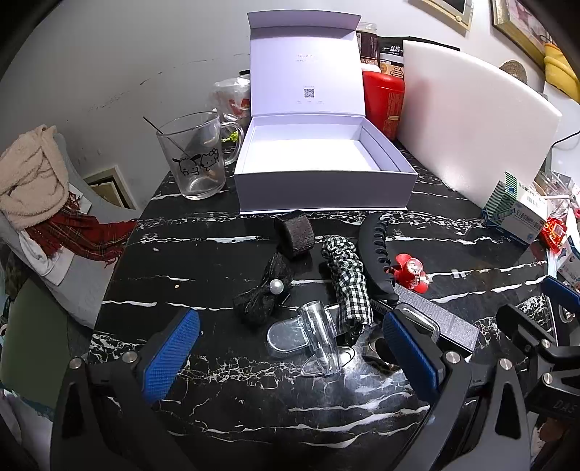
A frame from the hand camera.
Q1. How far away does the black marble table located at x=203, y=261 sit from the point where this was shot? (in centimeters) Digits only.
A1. 22.9

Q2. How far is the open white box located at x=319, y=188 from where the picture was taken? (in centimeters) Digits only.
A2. 25.1

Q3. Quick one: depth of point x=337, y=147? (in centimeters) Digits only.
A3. 38.8

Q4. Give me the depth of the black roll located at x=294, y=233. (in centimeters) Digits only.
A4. 20.3

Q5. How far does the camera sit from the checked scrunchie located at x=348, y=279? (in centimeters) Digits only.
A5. 17.2

